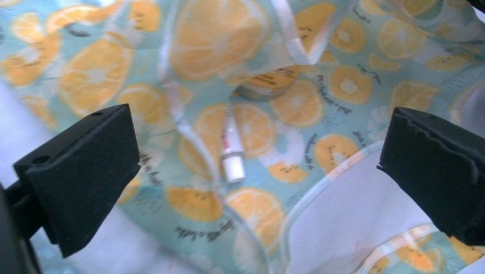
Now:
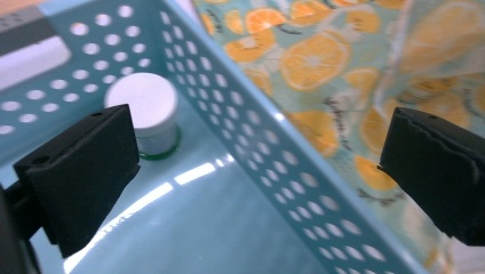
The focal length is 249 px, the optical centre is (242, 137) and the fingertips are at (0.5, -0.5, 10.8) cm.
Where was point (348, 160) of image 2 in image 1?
[157, 198]
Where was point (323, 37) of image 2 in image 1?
[105, 41]
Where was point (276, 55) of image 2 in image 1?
[56, 72]
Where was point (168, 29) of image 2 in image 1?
out of view
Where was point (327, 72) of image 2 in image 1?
[109, 91]
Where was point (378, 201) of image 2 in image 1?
[205, 236]
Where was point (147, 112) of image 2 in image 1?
out of view
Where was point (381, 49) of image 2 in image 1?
[153, 57]
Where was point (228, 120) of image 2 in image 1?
out of view
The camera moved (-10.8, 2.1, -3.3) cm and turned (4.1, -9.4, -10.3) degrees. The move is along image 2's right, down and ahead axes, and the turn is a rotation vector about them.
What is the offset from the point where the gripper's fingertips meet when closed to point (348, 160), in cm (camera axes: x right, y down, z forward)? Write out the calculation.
In image 1: (157, 198)
Lens distortion: small
With the camera's turn undone = (157, 198) rotated by (-4.1, 9.4, 10.3) degrees = (189, 202)
Parallax in x = 189 - 348 = -159 px
Pixels from centre = 189 - 242 = -53 px
Depth = (focal length * move right - pixels from centre * move ahead) / parallax = (249 * (-10.8) - (-53) * (-3.3)) / (-159) = (-2689.2 - 174.9) / (-159) = -2864.1 / (-159) = 18.0 cm
Right of the camera = (x - centre x) * depth / focal length = (348 - 242) * 18.0 / 249 = 7.7 cm
Down from the camera = (y - centre y) * depth / focal length = (160 - 137) * 18.0 / 249 = 1.7 cm
Offset = (right, down, depth) - fingertips = (7.7, 1.7, 18.0) - (0.5, -0.5, 10.8) = (7.2, 2.2, 7.2) cm
Would the fingertips close on that exact spot? no
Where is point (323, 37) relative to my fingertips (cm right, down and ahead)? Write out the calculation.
In image 1: (105, 41)
Lens distortion: small
With the camera's turn undone = (105, 41) rotated by (-4.1, 9.4, 10.3) degrees = (172, 49)
Parallax in x = 172 - 323 = -151 px
Pixels from centre = 172 - 242 = -70 px
Depth = (focal length * move right - pixels from centre * move ahead) / parallax = (249 * (-10.8) - (-70) * (-3.3)) / (-151) = (-2689.2 - 231) / (-151) = -2920.2 / (-151) = 19.3 cm
Right of the camera = (x - centre x) * depth / focal length = (323 - 242) * 19.3 / 249 = 6.3 cm
Down from the camera = (y - centre y) * depth / focal length = (37 - 137) * 19.3 / 249 = -7.8 cm
Offset = (right, down, depth) - fingertips = (6.3, -7.8, 19.3) - (0.5, -0.5, 10.8) = (5.8, -7.3, 8.5) cm
Would the fingertips close on that exact spot? no
